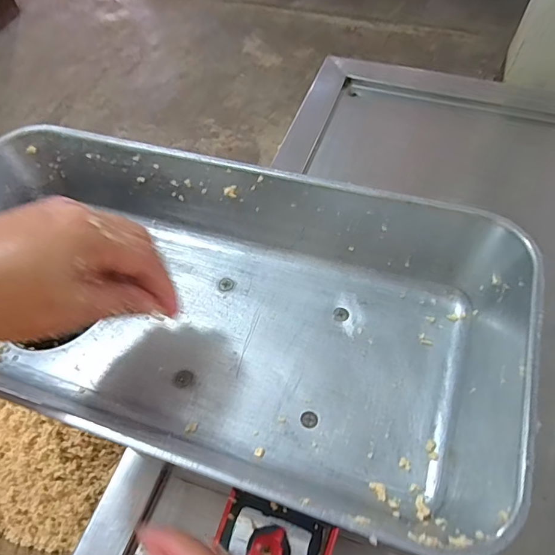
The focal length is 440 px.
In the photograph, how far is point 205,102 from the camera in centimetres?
232.3

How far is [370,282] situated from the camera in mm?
331

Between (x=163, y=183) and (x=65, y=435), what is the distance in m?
0.43

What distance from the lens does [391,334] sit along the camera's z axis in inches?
12.13

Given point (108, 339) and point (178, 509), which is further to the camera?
point (178, 509)

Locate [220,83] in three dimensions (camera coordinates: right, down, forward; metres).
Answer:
(-0.306, -1.013, 2.435)

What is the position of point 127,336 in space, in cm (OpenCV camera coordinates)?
(-11.1, 4.3, 31.3)

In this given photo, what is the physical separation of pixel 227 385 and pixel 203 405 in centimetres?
2.1

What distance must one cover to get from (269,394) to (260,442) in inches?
1.29

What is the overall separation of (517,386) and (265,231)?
0.20 m

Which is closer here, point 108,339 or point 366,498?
point 366,498

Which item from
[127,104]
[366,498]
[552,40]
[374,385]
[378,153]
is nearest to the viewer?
[366,498]

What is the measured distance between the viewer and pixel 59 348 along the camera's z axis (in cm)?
30.8

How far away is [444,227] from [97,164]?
0.872 feet

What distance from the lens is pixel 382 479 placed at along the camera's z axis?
25.3 centimetres

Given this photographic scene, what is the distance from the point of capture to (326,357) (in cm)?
30.0

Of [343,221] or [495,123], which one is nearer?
[343,221]

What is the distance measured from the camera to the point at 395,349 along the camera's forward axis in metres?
0.30

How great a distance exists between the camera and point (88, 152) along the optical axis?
1.146 feet

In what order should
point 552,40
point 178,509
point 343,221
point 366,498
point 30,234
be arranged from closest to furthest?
point 30,234 → point 366,498 → point 343,221 → point 178,509 → point 552,40

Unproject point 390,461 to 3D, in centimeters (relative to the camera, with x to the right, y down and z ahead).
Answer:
(6.9, 11.2, 25.8)

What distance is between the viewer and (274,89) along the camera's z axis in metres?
2.44

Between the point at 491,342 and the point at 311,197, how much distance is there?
0.485ft
